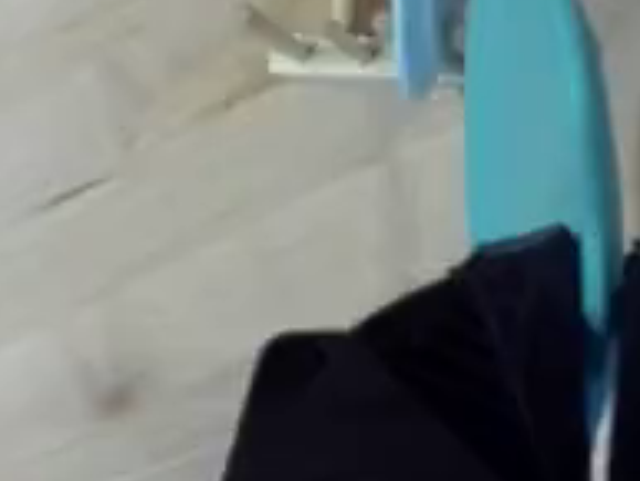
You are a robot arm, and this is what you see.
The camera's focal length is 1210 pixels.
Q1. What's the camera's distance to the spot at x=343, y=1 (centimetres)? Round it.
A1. 48cm.

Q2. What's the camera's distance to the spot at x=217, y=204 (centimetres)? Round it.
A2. 50cm.

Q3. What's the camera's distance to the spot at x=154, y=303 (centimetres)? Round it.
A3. 51cm.

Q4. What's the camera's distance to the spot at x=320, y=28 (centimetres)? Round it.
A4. 49cm.

